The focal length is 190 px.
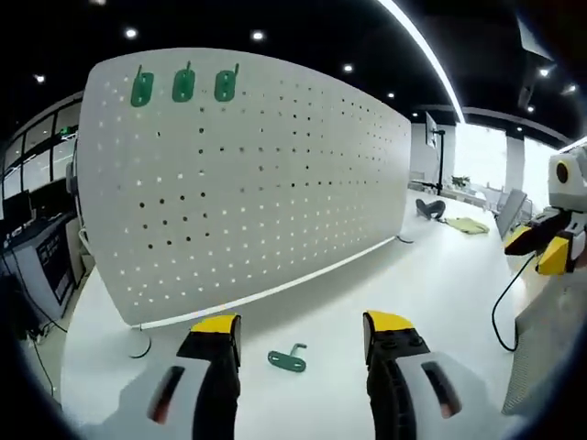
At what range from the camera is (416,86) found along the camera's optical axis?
111.55 inches

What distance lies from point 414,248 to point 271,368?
48.2 centimetres

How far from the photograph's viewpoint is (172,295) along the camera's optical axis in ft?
0.697

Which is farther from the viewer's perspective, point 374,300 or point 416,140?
point 416,140

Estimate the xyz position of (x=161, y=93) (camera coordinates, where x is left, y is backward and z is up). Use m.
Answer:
(0.152, -0.138, 0.145)

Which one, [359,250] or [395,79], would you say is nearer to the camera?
[359,250]

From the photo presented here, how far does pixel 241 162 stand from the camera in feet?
0.740

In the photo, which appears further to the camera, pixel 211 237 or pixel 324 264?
pixel 324 264

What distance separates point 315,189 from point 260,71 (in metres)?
0.201

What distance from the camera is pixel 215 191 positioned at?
217 millimetres

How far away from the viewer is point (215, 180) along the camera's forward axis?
0.696ft

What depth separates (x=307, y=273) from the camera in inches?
13.96

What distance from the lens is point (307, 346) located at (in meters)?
0.211

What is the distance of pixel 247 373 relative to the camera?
0.166m

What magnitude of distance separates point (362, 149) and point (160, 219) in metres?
0.362

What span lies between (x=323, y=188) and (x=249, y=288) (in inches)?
7.93

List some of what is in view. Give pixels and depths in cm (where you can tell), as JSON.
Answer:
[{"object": "white tabletop", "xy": [431, 275], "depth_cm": 35.1}, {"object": "grey metal peg", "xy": [287, 358], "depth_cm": 17.4}, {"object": "large white perforated pegboard panel", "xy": [248, 183], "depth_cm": 23.9}, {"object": "black cable", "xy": [493, 310]}]

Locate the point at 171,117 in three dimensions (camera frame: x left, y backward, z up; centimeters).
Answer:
(14.1, -15.6, 11.8)
